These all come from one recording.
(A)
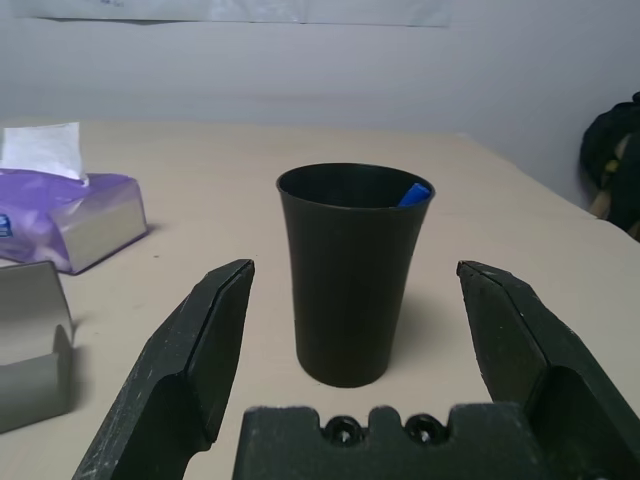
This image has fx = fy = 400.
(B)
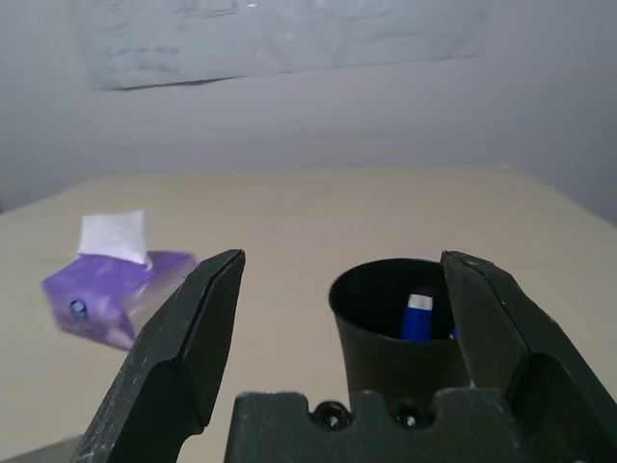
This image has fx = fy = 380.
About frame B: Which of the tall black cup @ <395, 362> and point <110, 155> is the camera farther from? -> point <110, 155>
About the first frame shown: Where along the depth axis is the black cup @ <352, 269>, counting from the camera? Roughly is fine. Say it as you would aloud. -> nineteen centimetres
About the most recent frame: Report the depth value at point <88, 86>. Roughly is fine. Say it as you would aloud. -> one hundred forty-seven centimetres
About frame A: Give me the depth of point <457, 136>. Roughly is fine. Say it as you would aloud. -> one hundred four centimetres
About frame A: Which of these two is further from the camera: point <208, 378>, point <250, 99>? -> point <250, 99>
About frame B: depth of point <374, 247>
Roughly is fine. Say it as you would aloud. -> fifty-four centimetres
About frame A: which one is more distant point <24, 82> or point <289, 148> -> point <24, 82>
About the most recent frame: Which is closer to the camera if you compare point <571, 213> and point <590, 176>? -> point <571, 213>
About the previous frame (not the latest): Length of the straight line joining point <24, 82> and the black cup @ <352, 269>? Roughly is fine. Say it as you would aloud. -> one hundred seventy centimetres
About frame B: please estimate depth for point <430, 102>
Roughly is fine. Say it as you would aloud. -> one hundred thirty-two centimetres
